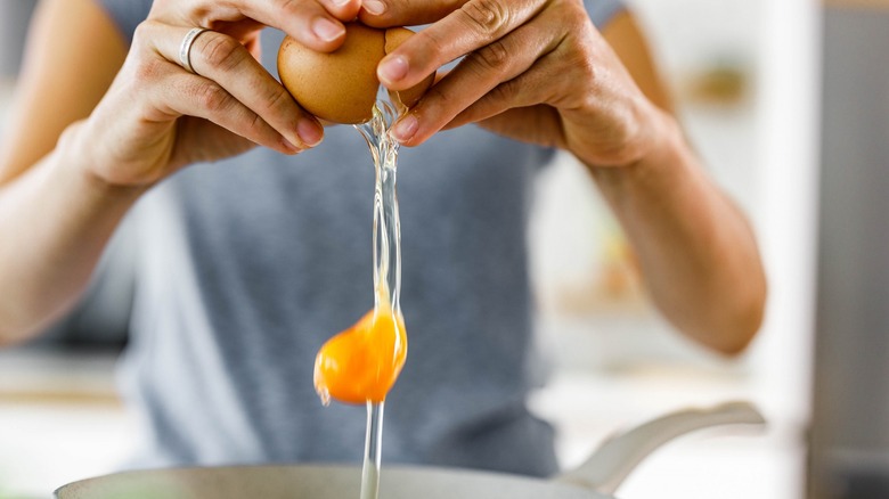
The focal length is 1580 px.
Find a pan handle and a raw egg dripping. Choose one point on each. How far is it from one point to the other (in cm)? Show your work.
Pan handle: pixel (649, 441), depth ≈ 62.2 cm
Raw egg dripping: pixel (363, 359), depth ≈ 60.6 cm
Gap in the image plane ≈ 11.7 cm
Depth gap = 62.2 - 60.6 = 1.6 cm
Distance = √(gap in the image plane² + depth gap²) = √(11.7² + 1.6²) = 11.8 cm
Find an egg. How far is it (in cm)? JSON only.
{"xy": [343, 74], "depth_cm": 56.3}
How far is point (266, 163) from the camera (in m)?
0.902
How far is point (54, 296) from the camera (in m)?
0.792
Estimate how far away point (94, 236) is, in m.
0.723
